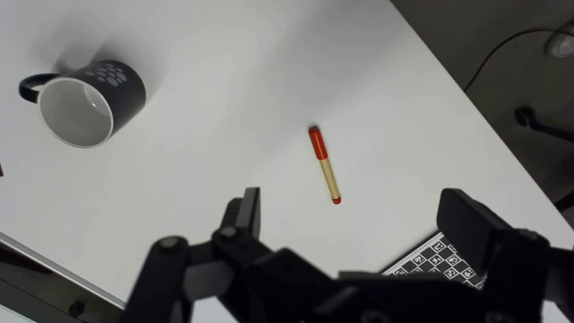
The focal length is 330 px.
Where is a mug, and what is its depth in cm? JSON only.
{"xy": [128, 92], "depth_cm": 39.9}
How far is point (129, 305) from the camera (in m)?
0.084
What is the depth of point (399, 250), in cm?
56.0
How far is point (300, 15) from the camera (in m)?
0.399
